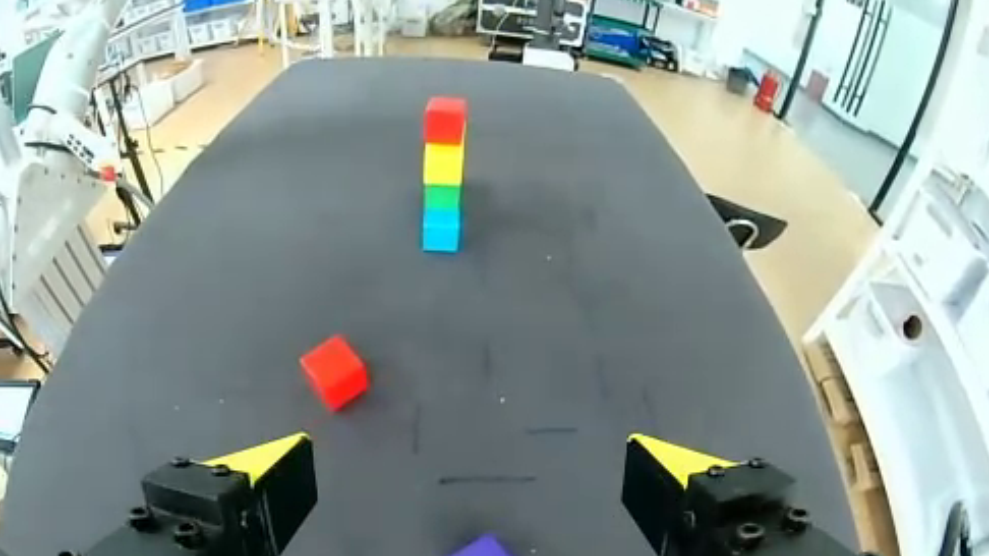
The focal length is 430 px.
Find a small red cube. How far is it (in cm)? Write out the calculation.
Pixel: (334, 367)
Edges: (319, 347), (353, 398)
Size in the image = sqrt((353 - 319)**2 + (398 - 347)**2) = 61 px
True size ~ 3.9 cm
Depth = focal length * true size / size in the image = 430 * 3.9 / 61 = 27.5 cm
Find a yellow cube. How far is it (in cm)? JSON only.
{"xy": [442, 161], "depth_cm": 33.3}
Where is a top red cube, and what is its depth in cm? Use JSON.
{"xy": [446, 113], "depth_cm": 31.3}
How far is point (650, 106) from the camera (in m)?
2.945
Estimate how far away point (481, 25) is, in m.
3.415
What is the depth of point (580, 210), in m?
0.444
